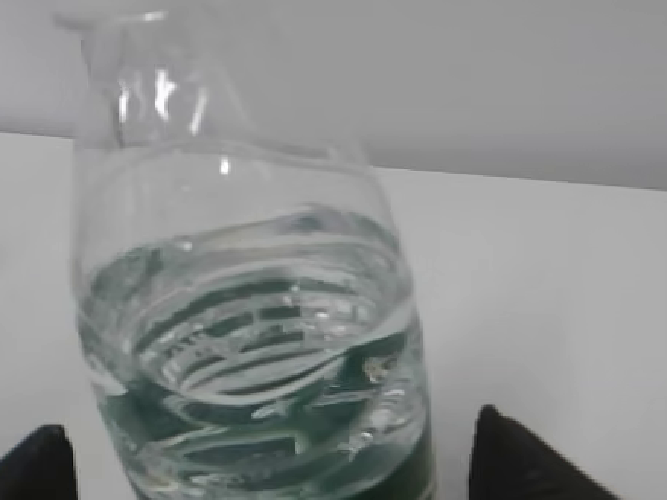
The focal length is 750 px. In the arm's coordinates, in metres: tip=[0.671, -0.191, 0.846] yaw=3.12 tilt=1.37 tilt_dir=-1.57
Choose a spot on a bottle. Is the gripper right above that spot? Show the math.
Bottle: pixel (322, 445)
Where the gripper would land: (272, 462)
Gap right in the image ≈ 0.009 m
Gap up in the image ≈ 0.000 m
Image right, in the arm's axes = (cos(yaw), sin(yaw)) = (cos(3.12), sin(3.12)) = (-1.000, 0.022)
Image up, in the arm's axes = (-sin(yaw), cos(yaw)) = (-0.022, -1.000)
Move = gap right × image right + gap up × image up = 0.009 × (-1.000, 0.022) + 0.000 × (-0.022, -1.000) = (-0.009, 0.000) m
New position = tip + move = (0.671, -0.191) + (-0.009, 0.000) = (0.662, -0.191) m
Length of the move = √((-0.009)² + 0.000²) = 0.009 m
Lined up (within 0.02 m)? 0.009 < 0.02, so yes
